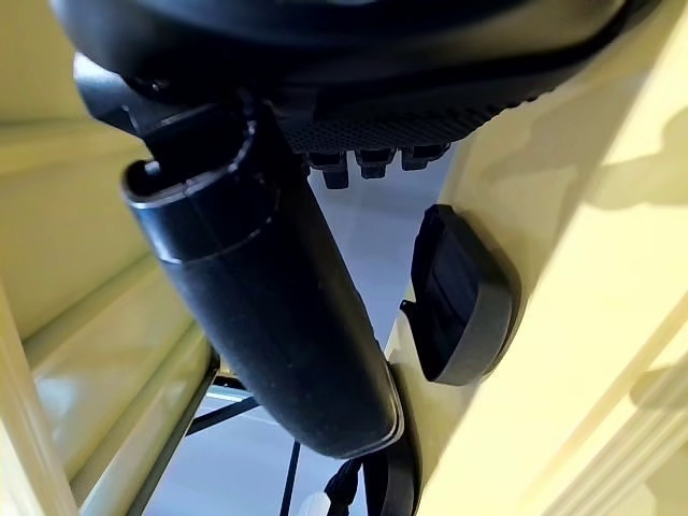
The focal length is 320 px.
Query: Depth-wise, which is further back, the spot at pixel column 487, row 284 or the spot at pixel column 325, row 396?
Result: the spot at pixel column 487, row 284
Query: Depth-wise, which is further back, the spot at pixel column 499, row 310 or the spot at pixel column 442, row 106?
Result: the spot at pixel column 499, row 310
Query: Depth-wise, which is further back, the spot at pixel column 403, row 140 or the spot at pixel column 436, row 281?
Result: the spot at pixel column 436, row 281
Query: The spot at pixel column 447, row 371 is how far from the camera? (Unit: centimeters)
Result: 30.2 centimetres
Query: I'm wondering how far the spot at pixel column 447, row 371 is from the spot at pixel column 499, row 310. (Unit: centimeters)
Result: 7.5 centimetres
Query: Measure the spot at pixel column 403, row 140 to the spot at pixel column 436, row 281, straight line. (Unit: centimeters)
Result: 34.6 centimetres
